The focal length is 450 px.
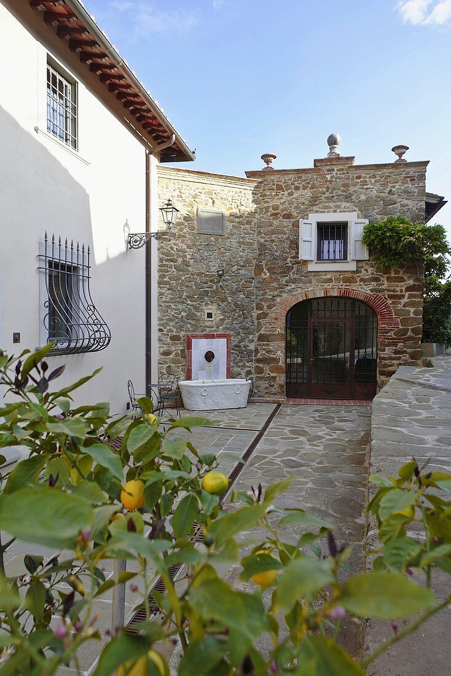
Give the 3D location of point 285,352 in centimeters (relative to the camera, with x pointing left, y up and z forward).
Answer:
(-133, -32, 998)

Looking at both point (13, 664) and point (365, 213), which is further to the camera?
point (365, 213)

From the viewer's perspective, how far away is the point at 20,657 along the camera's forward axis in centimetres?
49

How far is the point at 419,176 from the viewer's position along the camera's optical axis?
31.0 ft

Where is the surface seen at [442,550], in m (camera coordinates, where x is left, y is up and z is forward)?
(-0.22, -0.21, 0.45)

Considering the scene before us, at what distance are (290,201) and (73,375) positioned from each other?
6.45 meters

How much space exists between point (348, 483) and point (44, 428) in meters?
4.30

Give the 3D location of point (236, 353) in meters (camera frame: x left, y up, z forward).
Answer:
(-0.25, -0.33, 9.78)

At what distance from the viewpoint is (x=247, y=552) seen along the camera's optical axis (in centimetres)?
303

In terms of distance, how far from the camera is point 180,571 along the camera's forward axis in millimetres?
3102

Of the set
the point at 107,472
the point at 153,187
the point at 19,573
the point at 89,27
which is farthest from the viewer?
the point at 153,187

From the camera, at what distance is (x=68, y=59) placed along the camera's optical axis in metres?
5.49

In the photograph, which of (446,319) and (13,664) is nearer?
(13,664)

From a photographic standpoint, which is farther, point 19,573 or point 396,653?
point 19,573

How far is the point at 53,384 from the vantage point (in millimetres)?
5207

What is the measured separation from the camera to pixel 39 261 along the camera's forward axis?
4.95 metres

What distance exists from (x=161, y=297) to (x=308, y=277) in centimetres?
321

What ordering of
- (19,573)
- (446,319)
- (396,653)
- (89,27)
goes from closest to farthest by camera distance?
(396,653) → (19,573) → (89,27) → (446,319)

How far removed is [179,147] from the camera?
8.32 m

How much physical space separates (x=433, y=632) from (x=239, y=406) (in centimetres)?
782

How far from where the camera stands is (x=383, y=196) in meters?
9.60

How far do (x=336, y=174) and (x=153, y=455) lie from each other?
9989 millimetres

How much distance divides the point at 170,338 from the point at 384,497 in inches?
345
